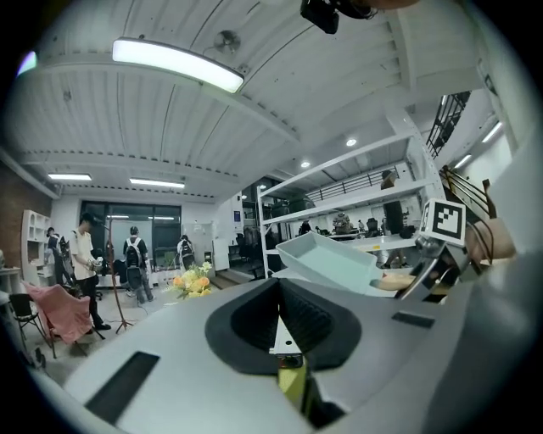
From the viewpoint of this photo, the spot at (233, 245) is 471 cm away.
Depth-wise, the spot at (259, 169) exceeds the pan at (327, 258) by 249 cm.
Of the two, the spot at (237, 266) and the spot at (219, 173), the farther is the spot at (237, 266).
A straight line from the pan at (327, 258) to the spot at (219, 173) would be 328 cm long.
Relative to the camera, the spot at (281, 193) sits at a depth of 197 cm.
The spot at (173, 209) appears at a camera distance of 383 cm.
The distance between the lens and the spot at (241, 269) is 388 cm.
